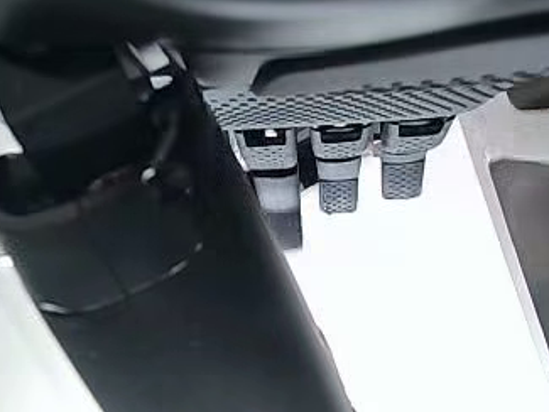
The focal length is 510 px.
What is the depth value of pixel 451,54? No need to be exact. Say it as you would aloud. -> Six centimetres.
Report the depth value at pixel 249,394. No need to be exact. Say it as you would aloud. -> Seven centimetres.
I'd like the distance from the camera to pixel 492,51. No need to be exact. Say it as you would aloud. -> Six centimetres.
Tell me if pixel 205,173 is nearer to the camera than 3 centimetres. True or false? -> False.
